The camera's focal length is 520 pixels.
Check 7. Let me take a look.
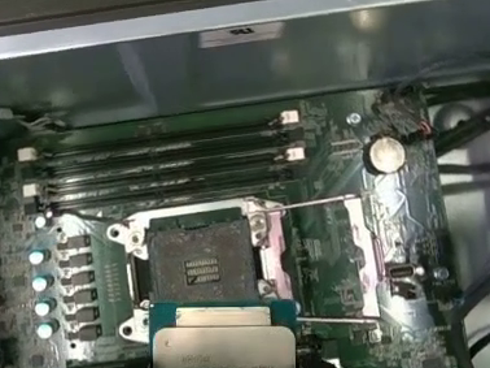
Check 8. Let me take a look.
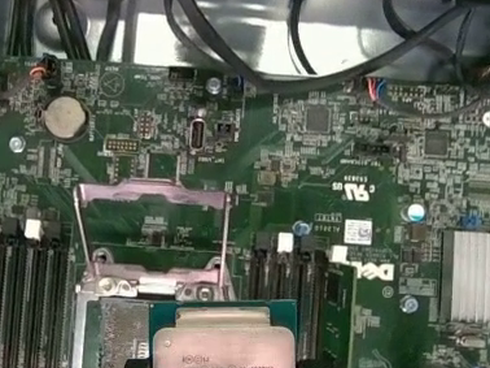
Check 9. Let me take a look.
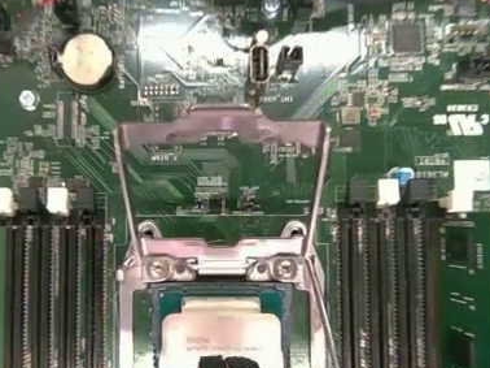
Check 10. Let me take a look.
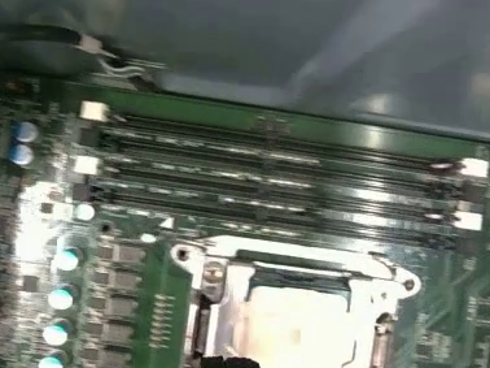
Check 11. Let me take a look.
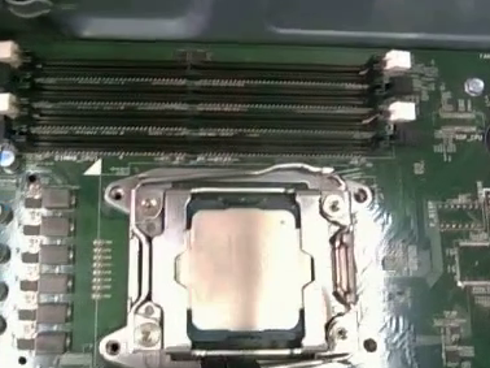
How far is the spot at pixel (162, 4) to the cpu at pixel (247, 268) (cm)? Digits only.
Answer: 10.2
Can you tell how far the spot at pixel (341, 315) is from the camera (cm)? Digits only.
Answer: 19.1
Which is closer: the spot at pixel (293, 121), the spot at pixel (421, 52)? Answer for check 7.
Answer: spot at pixel (421, 52)
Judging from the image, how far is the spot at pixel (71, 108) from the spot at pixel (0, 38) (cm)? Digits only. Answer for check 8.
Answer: 6.0
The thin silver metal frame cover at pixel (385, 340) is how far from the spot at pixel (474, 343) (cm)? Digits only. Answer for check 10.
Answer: 4.1
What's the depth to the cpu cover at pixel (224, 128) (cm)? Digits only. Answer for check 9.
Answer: 19.6
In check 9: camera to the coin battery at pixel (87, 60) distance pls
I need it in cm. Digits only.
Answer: 19.0
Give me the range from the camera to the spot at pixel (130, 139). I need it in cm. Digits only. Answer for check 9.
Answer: 19.3
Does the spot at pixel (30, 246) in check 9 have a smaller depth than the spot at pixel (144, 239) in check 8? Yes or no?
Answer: Yes.
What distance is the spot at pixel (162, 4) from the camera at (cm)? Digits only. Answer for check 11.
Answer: 19.0
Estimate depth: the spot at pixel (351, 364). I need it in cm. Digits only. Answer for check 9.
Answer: 19.2
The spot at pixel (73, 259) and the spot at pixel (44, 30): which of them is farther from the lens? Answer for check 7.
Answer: spot at pixel (73, 259)
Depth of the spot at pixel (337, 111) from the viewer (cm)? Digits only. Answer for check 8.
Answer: 25.7
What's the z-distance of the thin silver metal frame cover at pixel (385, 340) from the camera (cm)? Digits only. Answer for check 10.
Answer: 21.2
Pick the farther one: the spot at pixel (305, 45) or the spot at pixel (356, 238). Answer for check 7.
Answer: spot at pixel (356, 238)
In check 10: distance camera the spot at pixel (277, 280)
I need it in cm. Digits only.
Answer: 20.6
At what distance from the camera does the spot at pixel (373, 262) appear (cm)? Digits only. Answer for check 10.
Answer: 21.5
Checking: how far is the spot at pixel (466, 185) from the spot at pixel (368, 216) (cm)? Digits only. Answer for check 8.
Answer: 5.0
